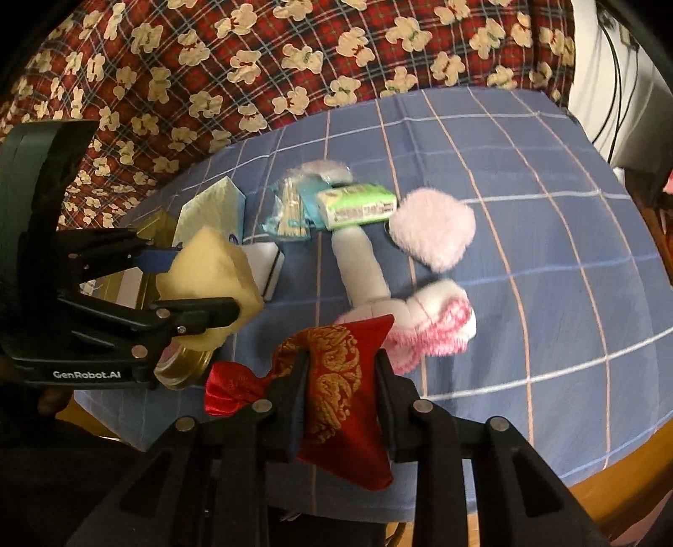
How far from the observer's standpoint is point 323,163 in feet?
0.900

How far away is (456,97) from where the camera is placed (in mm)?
325

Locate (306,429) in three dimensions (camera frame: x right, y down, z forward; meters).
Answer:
(-0.013, 0.053, 0.087)

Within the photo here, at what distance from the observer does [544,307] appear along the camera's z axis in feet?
0.564

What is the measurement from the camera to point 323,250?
0.878 feet

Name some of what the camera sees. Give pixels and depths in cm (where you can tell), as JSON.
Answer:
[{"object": "blue checked tablecloth", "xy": [547, 252], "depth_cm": 18.8}, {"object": "pink-edged white cloth", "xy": [425, 324], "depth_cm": 16.5}, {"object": "red bear-print fabric", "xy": [252, 63]}, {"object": "white roll", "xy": [358, 264], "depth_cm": 21.6}]

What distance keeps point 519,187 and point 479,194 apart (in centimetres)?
5.5

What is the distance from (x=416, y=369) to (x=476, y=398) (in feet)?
0.181

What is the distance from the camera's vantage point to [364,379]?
9.7 cm

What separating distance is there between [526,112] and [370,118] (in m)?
0.276

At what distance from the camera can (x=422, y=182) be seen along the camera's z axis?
0.266 metres

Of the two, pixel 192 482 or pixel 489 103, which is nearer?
pixel 192 482

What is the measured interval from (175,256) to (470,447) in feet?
0.647

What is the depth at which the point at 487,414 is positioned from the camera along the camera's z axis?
0.157m

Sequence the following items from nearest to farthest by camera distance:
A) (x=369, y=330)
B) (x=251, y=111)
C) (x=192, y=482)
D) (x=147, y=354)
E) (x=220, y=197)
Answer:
(x=192, y=482)
(x=147, y=354)
(x=369, y=330)
(x=220, y=197)
(x=251, y=111)

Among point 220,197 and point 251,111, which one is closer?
point 220,197

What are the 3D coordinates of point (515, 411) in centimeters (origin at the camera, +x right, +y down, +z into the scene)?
(13.7, 9.4, 14.9)

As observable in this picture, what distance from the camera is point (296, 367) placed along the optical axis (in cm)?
10.0
